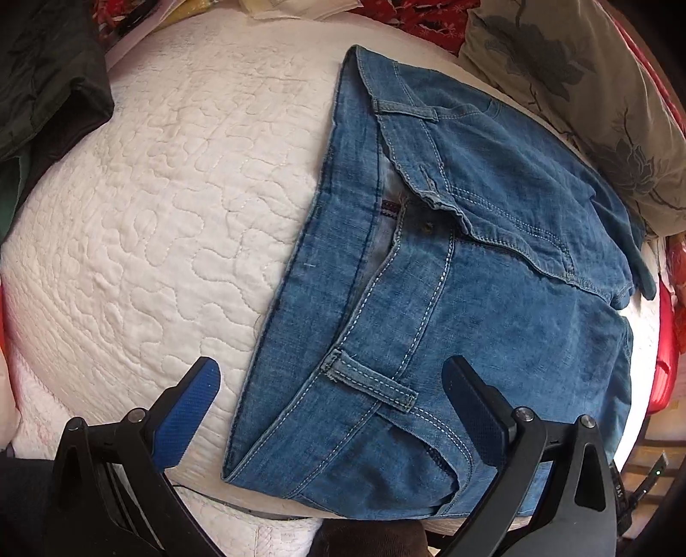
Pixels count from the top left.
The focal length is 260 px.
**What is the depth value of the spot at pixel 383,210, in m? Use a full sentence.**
From the lens, the spot at pixel 383,210 is about 0.152 meters away.

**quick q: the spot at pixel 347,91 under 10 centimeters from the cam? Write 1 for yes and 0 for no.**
0

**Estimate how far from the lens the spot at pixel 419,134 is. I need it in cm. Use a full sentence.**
From the lens, the spot at pixel 419,134 is about 16.8 centimeters away.

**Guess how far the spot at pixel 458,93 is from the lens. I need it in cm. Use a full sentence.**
The spot at pixel 458,93 is at a depth of 19.2 centimeters.

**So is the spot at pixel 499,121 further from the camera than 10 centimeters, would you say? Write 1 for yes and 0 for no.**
1

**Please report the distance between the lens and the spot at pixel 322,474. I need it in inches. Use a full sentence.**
The spot at pixel 322,474 sits 4.7 inches from the camera.

